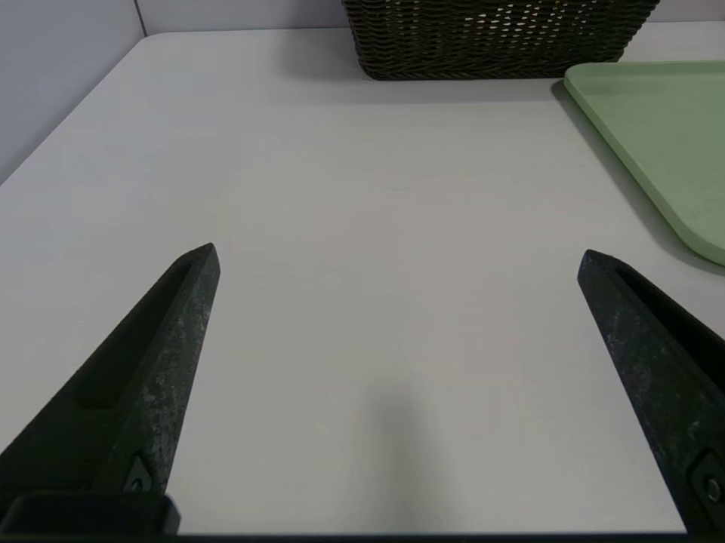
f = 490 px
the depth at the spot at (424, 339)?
The camera is 22.4 centimetres from the spot at (424, 339).
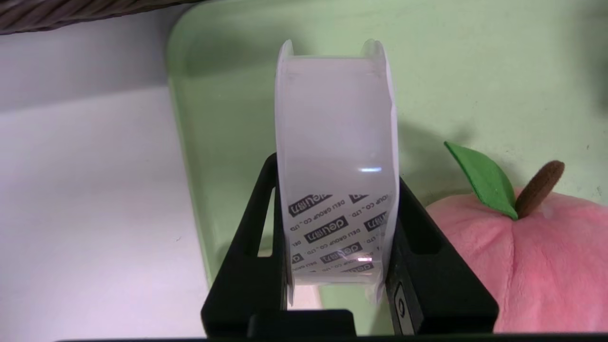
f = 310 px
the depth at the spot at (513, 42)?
The camera is 19.7 centimetres from the spot at (513, 42).
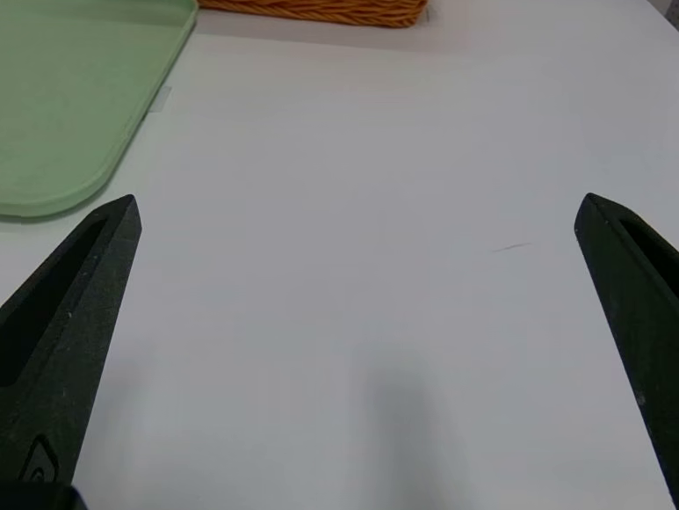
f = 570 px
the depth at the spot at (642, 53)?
The camera is 46.5 centimetres from the spot at (642, 53).
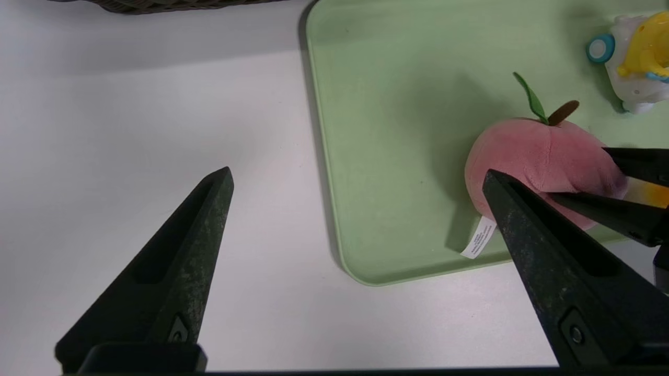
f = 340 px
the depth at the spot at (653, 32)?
The camera is 28.9 centimetres from the spot at (653, 32).
